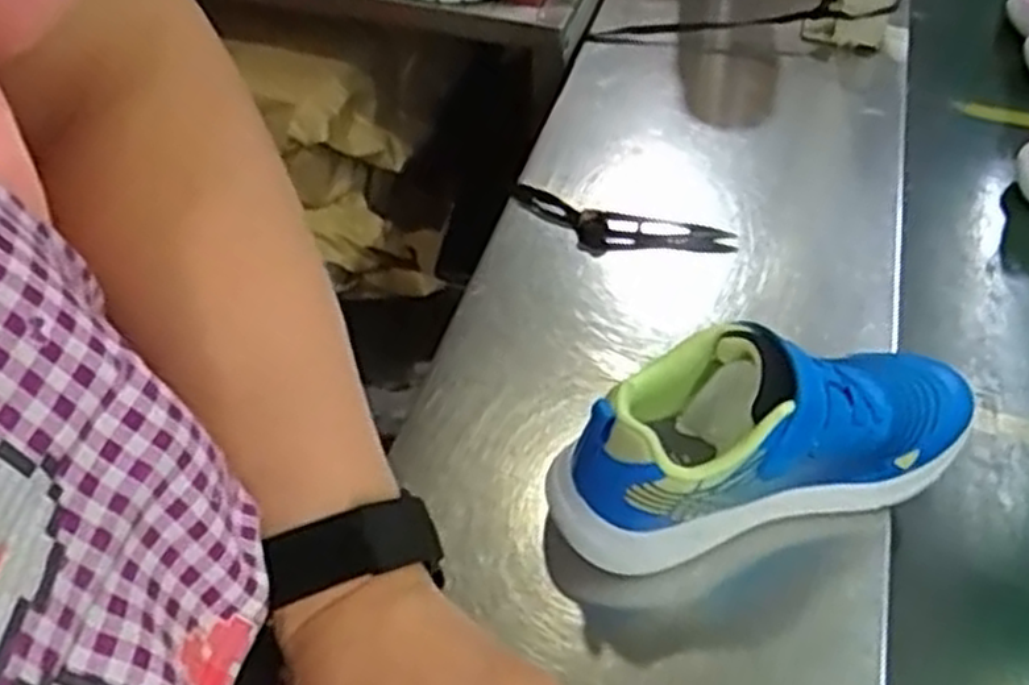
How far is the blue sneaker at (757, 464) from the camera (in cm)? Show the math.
Edge pixels: (547, 499), (967, 380)
True span across the view ≈ 21.9 cm
Span in the image = √((967 - 547)² + (499 - 380)²) = 437 px
Focal length ≈ 990 px
Distance = focal length · true span / span in the image = 990 · 21.9 / 437 = 49.6 cm
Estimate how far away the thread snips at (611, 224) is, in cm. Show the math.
Edge pixels: (513, 198), (737, 250)
True span across the view ≈ 15.5 cm
Span in the image = √((737 - 513)² + (250 - 198)²) = 230 px
Distance = focal length · true span / span in the image = 990 · 15.5 / 230 = 66.7 cm
